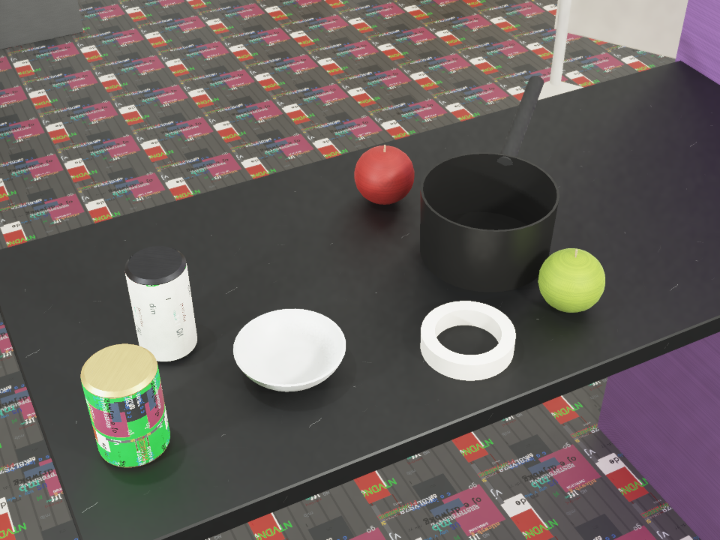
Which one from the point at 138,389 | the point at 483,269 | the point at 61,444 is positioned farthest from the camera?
the point at 483,269

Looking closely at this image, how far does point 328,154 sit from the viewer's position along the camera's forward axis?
3.181 m

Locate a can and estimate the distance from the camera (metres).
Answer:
(162, 302), 1.091 metres

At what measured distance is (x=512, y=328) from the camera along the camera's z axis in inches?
45.59

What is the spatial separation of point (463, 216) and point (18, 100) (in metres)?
2.508

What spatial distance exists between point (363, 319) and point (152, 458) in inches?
12.06

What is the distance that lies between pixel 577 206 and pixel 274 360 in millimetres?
496

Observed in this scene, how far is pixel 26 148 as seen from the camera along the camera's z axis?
3.214 m

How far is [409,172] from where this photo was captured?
1353mm

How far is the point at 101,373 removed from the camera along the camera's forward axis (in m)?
0.984

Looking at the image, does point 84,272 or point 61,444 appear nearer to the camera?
point 61,444

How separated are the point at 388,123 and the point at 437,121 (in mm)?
163

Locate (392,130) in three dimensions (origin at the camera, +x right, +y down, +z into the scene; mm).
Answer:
(106, -454, 3290)

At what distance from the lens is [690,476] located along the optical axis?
6.662 ft

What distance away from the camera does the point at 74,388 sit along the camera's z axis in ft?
3.676

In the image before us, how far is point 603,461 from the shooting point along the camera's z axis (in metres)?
2.219

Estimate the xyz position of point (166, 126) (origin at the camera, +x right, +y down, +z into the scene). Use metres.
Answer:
(-0.631, -0.469, 3.313)

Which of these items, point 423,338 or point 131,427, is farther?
point 423,338
